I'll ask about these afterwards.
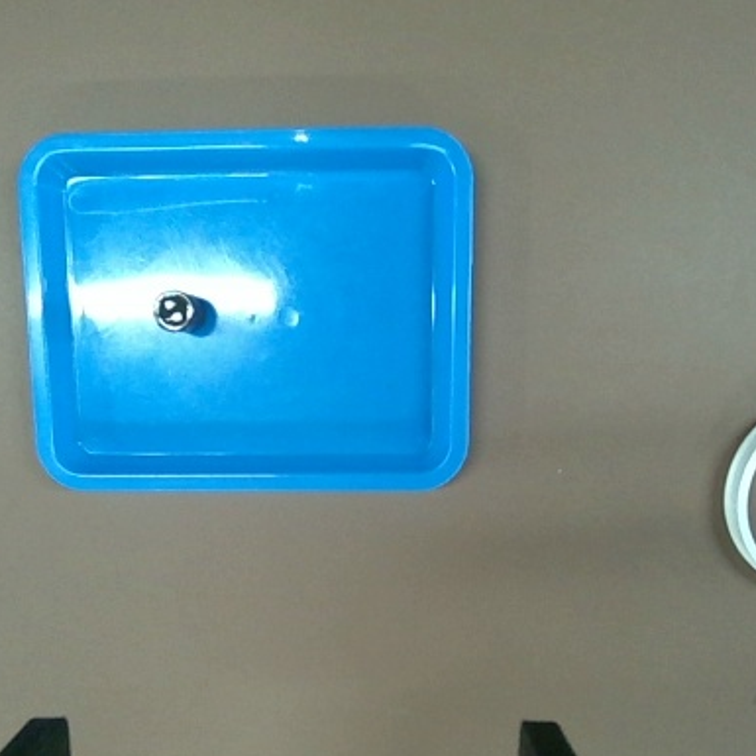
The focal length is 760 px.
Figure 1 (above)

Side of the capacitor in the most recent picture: left.
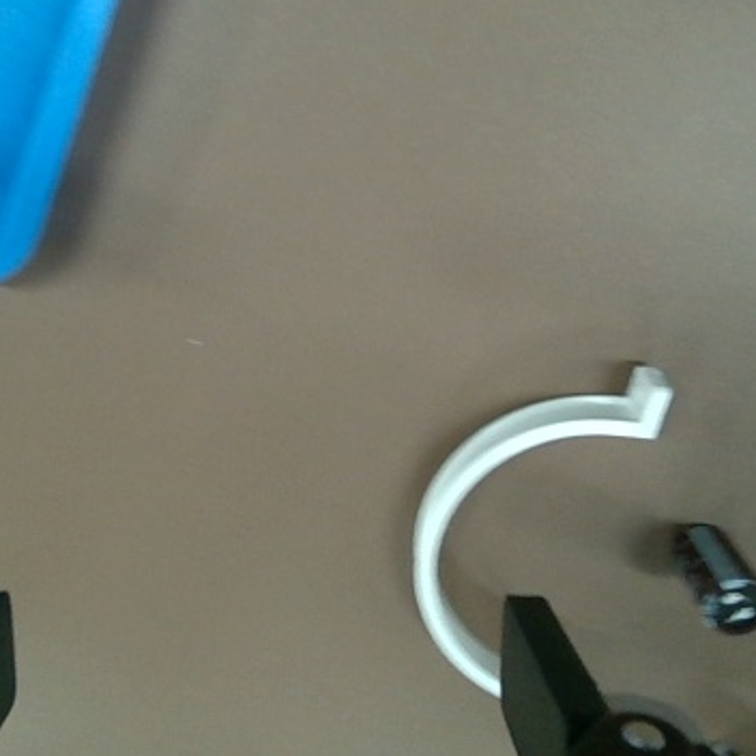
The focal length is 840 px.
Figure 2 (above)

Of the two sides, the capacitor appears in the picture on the right.
